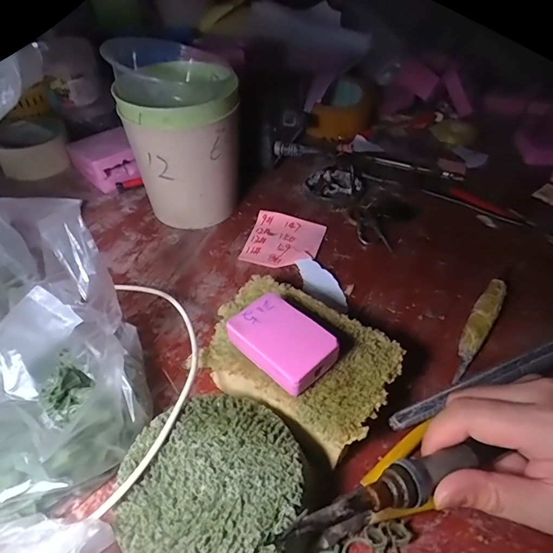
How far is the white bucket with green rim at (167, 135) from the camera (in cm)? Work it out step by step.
Edges: (176, 61), (177, 229)
Real span ≈ 17.1 cm
Span in pixels = √((177 − 176)² + (229 − 61)²) = 168 px
Focal length ≈ 410 px
Depth = focal length × real span ÷ span in pixels = 410 × 17.1 ÷ 168 = 41.7 cm
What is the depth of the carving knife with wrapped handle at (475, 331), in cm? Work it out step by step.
Edges: (503, 280), (452, 384)
Real span ≈ 9.7 cm
Span in pixels = √((503 − 452)² + (384 − 280)²) = 116 px
Depth = focal length × real span ÷ span in pixels = 410 × 9.7 ÷ 116 = 34.3 cm
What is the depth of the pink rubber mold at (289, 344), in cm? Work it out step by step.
Edges: (245, 308), (323, 374)
Real span ≈ 6.9 cm
Span in pixels = √((323 − 245)² + (374 − 308)²) = 102 px
Depth = focal length × real span ÷ span in pixels = 410 × 6.9 ÷ 102 = 27.7 cm
